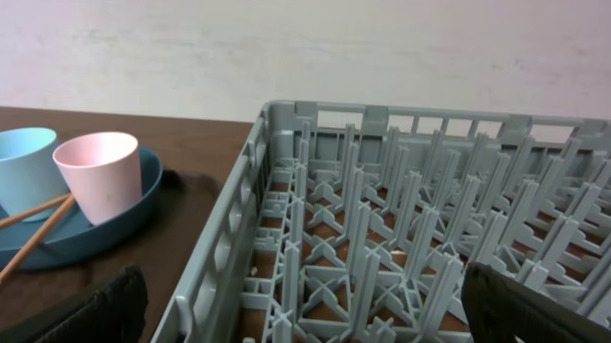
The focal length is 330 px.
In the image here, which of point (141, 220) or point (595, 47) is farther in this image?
point (595, 47)

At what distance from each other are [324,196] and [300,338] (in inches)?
7.57

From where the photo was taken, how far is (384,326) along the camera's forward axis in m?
0.166

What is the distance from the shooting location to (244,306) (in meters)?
0.271

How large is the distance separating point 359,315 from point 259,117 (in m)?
0.244

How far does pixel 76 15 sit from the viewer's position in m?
0.546

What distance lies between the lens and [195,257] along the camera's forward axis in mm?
190

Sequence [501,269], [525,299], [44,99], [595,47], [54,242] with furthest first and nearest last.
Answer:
[44,99] > [595,47] > [501,269] > [54,242] > [525,299]

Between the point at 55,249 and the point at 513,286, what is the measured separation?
0.326m

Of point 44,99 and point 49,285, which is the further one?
point 44,99

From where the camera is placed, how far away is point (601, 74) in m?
0.540

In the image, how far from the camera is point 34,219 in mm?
340

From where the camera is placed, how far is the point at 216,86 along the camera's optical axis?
23.32 inches

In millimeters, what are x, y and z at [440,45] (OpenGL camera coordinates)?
(220, 205, -532)

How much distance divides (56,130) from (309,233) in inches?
19.64

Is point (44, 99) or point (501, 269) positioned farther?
point (44, 99)

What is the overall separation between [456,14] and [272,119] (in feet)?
1.110

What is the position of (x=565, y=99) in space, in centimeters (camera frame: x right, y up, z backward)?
(44.5, 12.3, -56.4)

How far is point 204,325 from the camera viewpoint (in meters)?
0.191

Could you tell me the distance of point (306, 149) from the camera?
17.32 inches

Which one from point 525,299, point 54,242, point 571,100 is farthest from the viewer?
point 571,100

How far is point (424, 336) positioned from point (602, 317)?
15.2 cm

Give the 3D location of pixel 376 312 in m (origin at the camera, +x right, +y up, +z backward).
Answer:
(0.058, -0.115, -0.267)
